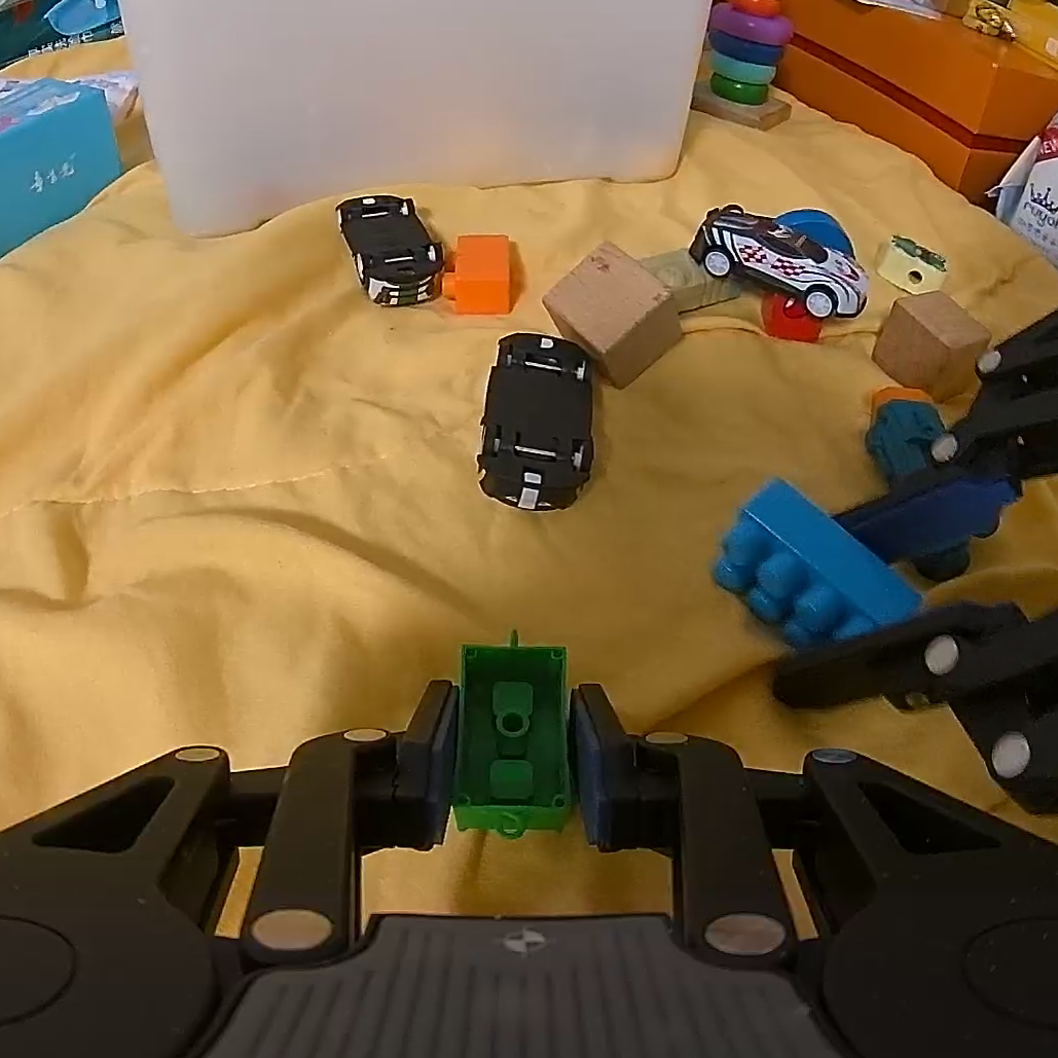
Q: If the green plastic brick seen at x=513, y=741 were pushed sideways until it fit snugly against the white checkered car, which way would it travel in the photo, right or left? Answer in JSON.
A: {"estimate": "right"}
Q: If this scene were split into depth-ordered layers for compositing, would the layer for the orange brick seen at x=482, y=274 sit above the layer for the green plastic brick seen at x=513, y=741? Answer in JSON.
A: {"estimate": "no"}
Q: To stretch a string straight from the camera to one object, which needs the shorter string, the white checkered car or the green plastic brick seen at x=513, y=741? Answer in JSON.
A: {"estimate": "the green plastic brick"}
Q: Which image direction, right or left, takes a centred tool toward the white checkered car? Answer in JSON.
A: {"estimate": "right"}
